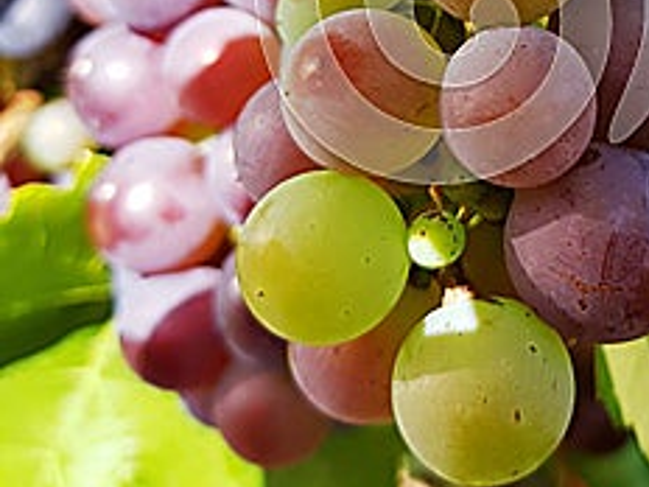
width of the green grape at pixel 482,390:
1.6 cm
